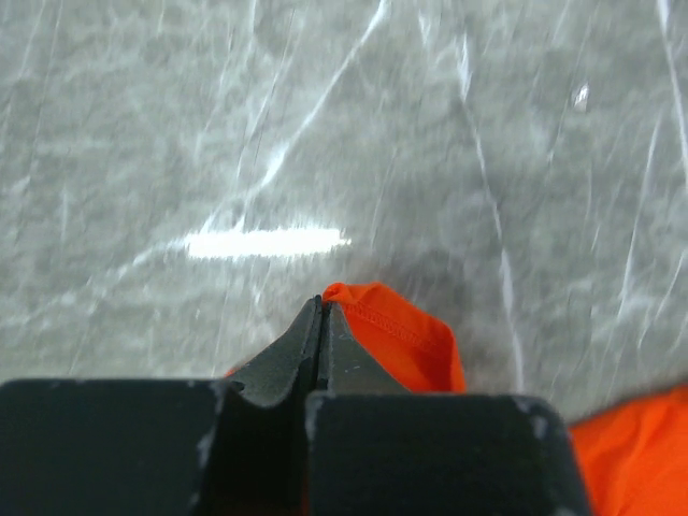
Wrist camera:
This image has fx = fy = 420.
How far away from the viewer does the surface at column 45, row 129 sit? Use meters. 0.224 m
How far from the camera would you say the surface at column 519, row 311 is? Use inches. 8.5 in
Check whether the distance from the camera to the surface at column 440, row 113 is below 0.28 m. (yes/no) yes
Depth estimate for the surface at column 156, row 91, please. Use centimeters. 21.9 cm
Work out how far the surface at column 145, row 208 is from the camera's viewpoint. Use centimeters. 22.4 cm
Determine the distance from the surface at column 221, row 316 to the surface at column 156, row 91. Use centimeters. 12.3 cm
